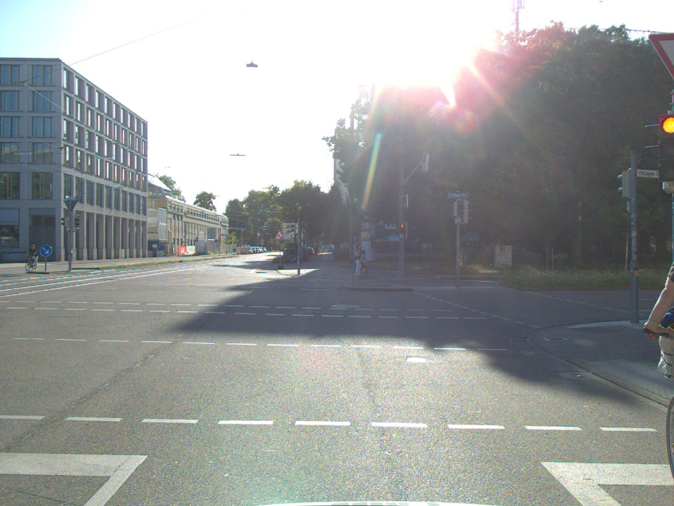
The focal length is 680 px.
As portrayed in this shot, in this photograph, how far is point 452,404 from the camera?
7.07m

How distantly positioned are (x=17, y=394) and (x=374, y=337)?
6.55 m

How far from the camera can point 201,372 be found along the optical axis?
8.67 meters

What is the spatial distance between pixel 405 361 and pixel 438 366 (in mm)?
550

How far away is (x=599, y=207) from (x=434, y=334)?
33.1 m

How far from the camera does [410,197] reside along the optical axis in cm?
4449

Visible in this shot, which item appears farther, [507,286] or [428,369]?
[507,286]

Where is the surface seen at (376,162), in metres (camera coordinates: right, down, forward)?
(2.96, -6.41, 50.35)

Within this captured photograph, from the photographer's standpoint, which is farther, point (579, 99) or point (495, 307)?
point (579, 99)

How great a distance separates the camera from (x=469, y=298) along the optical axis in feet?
70.0

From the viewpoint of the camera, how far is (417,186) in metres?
44.7

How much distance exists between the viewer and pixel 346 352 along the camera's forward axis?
1057 centimetres

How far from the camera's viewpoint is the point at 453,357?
34.0ft

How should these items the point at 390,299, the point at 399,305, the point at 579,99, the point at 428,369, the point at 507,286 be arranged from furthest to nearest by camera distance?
the point at 579,99, the point at 507,286, the point at 390,299, the point at 399,305, the point at 428,369

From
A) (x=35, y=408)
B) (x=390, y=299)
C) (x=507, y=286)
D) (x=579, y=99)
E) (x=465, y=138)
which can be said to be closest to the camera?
(x=35, y=408)

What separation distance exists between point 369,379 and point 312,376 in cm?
73

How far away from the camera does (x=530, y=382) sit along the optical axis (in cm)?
842

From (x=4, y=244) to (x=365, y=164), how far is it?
4743cm

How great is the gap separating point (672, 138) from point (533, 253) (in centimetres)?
6614

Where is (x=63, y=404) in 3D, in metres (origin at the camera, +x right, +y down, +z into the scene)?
(-2.72, 1.43, 6.83)

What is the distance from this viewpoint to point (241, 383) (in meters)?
8.08

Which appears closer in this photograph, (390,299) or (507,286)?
(390,299)

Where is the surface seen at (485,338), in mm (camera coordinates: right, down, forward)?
(2773, 1518, 12619)
